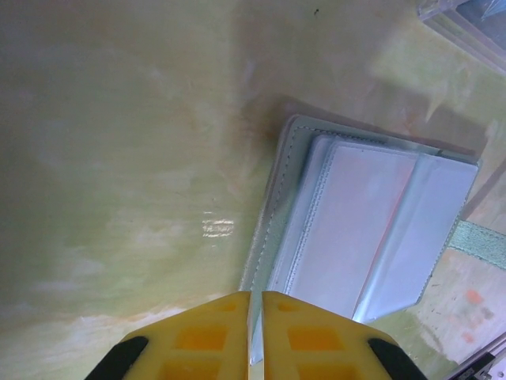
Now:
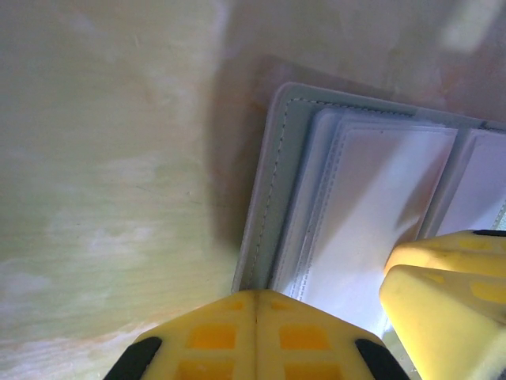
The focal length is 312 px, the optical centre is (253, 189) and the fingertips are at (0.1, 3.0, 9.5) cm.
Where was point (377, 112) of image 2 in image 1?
[358, 139]
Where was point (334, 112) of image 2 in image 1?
[327, 138]
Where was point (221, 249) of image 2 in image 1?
[234, 245]
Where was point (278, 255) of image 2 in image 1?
[280, 249]
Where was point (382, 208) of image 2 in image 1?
[361, 213]
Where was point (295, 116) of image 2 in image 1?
[299, 140]
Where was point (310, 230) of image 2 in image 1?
[305, 229]
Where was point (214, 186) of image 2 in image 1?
[233, 194]
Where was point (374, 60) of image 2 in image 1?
[357, 100]
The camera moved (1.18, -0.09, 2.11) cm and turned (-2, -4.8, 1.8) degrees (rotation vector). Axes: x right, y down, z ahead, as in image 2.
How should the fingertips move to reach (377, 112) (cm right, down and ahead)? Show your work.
In image 1: (358, 139)
Lens distortion: small
Corrected for the turn = (358, 139) rotated by (2, 4.8, -1.8) degrees = (387, 122)
Disparity in x = 387 - 377 = 10 px
Pixels from centre = 387 - 253 = 134 px
Depth = (focal length * move right - pixels from centre * move ahead) / disparity = (312 * 1.18 - 134 * 2.11) / 10 = (368.16 - 282.74) / 10 = 85.42 / 10 = 8.5 cm
Right of the camera = (x - centre x) * depth / focal length = (377 - 253) * 8.5 / 312 = 3.4 cm
Down from the camera = (y - centre y) * depth / focal length = (112 - 189) * 8.5 / 312 = -2.1 cm
From the fingertips = (right, down, depth) - fingertips = (3.4, -2.1, 8.5) - (0.1, 3.0, 9.5) = (3.3, -5.1, -1.0) cm
If I closed now, would that point be between the fingertips? no
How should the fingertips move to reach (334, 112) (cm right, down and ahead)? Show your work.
In image 1: (327, 138)
Lens distortion: small
Corrected for the turn = (327, 138) rotated by (2, 4.8, -1.8) degrees = (354, 123)
Disparity in x = 354 - 334 = 20 px
Pixels from centre = 354 - 253 = 101 px
Depth = (focal length * move right - pixels from centre * move ahead) / disparity = (312 * 1.18 - 101 * 2.11) / 20 = (368.16 - 213.11) / 20 = 155.05 / 20 = 7.8 cm
Right of the camera = (x - centre x) * depth / focal length = (334 - 253) * 7.8 / 312 = 2.0 cm
Down from the camera = (y - centre y) * depth / focal length = (112 - 189) * 7.8 / 312 = -1.9 cm
From the fingertips = (right, down, depth) - fingertips = (2.0, -1.9, 7.8) - (0.1, 3.0, 9.5) = (1.9, -4.9, -1.7) cm
If I closed now, would that point be between the fingertips? no
